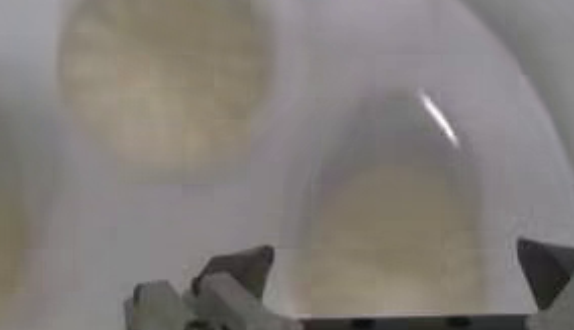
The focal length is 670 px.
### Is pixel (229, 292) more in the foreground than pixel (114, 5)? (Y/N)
Y.

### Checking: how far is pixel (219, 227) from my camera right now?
That's 0.289 m.

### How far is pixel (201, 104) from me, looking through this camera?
It's 0.291 m away.

